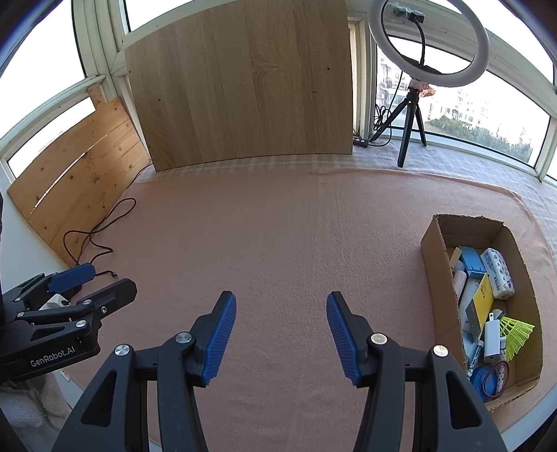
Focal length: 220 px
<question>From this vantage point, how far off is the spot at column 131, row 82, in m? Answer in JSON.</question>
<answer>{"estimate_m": 0.390}</answer>
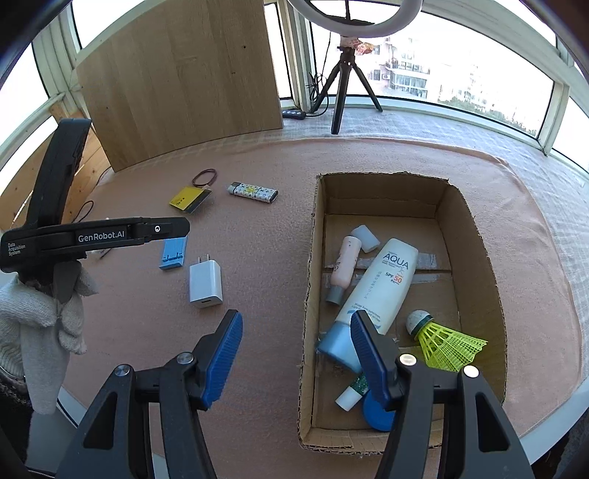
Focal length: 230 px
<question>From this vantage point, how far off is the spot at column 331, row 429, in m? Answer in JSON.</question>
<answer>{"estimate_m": 0.155}</answer>
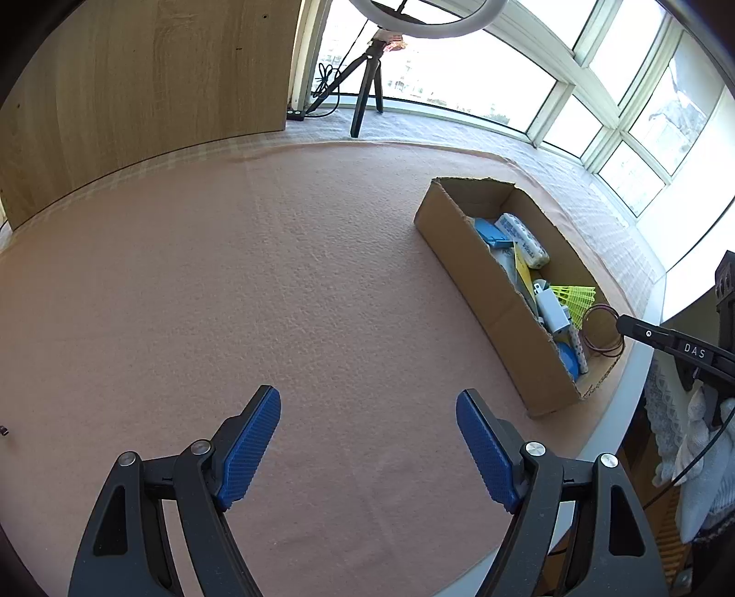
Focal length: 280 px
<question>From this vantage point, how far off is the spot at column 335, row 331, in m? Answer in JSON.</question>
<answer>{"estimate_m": 0.221}</answer>
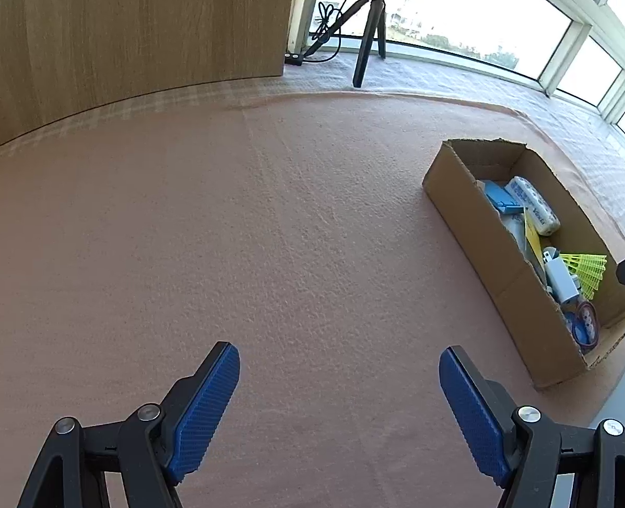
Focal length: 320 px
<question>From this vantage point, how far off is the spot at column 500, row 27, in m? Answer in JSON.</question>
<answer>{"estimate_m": 0.597}</answer>
